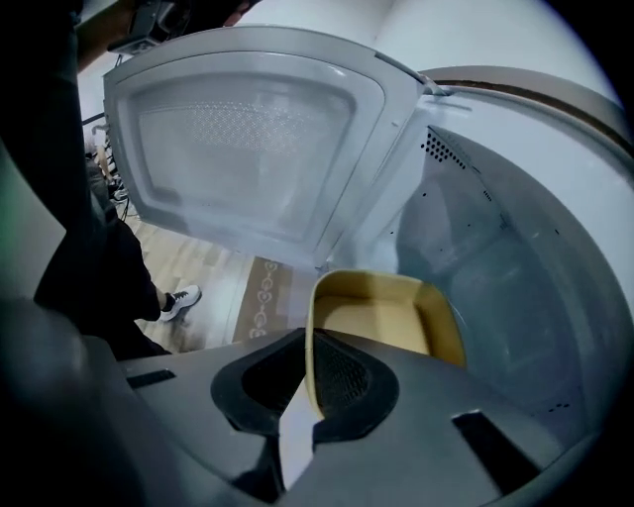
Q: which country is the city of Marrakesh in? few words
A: Morocco
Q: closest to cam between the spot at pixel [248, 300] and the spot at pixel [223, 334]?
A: spot at pixel [248, 300]
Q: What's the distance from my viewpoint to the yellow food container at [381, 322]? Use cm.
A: 14.7
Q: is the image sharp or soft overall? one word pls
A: Soft
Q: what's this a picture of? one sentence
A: A gripper's-eye view of a yellow container by an open white microwave, with a person standing off to the left.
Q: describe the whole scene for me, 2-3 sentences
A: A wrist or gripper camera looks at an open white microwave-style appliance, with its door swung out and its cavity on the right. A yellow, open-topped container is at the gripper, near the opening. On the left, someone in dark clothes and a light sneaker stands on a pale wood-look floor with a patterned brown strip.
